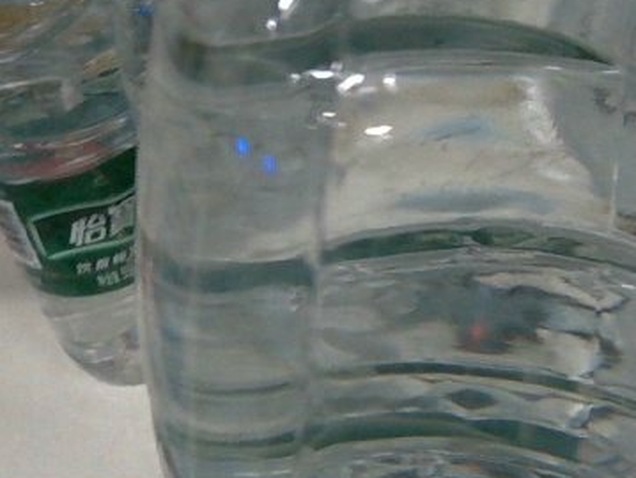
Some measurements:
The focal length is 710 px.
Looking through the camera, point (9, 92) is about 22.0cm away.
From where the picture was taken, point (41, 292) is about 27.7cm away.
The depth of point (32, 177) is 23.6cm.
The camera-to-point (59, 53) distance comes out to 21.8cm.
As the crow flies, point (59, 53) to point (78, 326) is 11.3cm.
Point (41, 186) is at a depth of 23.8cm.
